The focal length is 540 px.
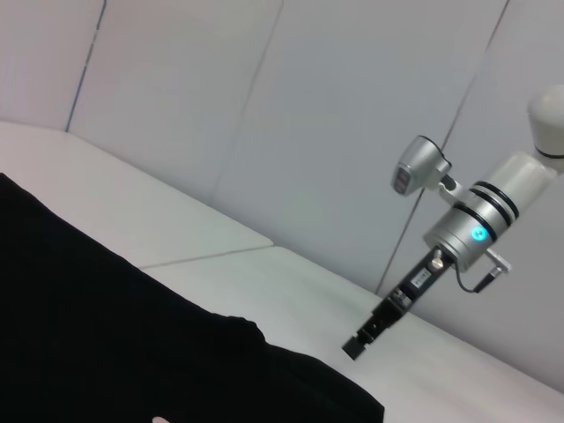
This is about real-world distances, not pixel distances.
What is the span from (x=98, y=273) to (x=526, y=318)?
24.85 inches

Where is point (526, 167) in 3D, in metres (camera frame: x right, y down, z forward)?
(0.250, -0.047, 0.541)

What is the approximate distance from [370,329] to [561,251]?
42.8 centimetres

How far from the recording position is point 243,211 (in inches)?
39.74

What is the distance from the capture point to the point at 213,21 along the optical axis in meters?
1.01

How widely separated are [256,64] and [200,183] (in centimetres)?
24.9

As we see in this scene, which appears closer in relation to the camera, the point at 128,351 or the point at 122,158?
the point at 128,351

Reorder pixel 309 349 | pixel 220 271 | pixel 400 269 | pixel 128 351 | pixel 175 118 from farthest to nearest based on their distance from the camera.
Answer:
pixel 175 118
pixel 400 269
pixel 220 271
pixel 309 349
pixel 128 351

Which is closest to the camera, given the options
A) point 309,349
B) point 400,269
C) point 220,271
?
point 309,349

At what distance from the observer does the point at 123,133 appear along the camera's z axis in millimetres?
1098

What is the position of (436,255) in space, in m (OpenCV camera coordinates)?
(0.155, 0.039, 0.521)

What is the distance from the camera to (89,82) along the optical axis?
111.2 centimetres

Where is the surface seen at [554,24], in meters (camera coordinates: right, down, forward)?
(0.407, -0.279, 0.791)

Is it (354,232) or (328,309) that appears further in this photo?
(354,232)

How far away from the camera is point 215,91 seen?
3.335 feet

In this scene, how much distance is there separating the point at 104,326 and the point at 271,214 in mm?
538

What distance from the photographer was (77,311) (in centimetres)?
48.5

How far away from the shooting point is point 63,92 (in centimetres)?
109.8

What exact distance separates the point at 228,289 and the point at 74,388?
0.989 ft

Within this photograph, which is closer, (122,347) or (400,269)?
(122,347)

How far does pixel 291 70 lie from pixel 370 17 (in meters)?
0.16

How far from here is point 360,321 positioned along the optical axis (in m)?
0.75

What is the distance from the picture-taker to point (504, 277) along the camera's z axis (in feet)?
2.74
